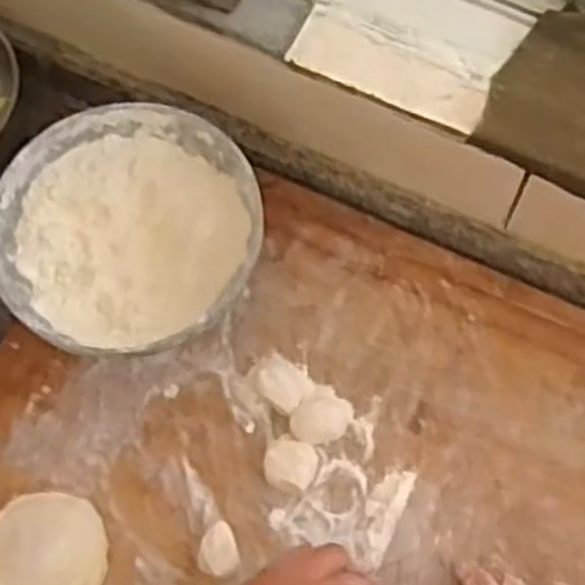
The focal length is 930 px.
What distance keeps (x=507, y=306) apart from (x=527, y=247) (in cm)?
4.3

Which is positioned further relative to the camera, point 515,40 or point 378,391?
point 378,391

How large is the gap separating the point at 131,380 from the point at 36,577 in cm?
13.4

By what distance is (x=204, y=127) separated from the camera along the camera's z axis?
61.9 cm

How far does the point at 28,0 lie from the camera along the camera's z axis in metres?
0.682

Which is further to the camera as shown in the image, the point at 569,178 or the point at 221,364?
the point at 221,364

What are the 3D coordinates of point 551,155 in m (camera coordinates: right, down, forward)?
(0.151, -0.080, 0.532)

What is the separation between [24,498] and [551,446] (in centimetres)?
33.9

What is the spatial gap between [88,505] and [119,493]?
0.065ft

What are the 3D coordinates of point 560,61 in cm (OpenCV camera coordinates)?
(16.1, -13.9, 54.8)

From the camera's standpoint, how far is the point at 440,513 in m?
0.590

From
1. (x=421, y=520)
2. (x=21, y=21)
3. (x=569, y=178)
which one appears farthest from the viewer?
(x=21, y=21)

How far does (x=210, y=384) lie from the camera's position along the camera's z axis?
0.624 m

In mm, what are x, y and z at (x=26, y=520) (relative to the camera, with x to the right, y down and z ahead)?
(-164, 141, 591)

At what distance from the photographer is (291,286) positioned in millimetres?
648

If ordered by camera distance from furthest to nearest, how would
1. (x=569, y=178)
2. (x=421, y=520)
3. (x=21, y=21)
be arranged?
(x=21, y=21) → (x=421, y=520) → (x=569, y=178)

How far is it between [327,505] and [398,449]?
0.058 meters

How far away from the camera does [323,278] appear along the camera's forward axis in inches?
25.54

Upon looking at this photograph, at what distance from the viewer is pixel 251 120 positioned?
2.185ft

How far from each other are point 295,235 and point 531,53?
0.680 ft

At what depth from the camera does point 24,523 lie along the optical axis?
59.0cm

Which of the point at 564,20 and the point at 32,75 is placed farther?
the point at 32,75

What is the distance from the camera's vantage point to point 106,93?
2.313 feet
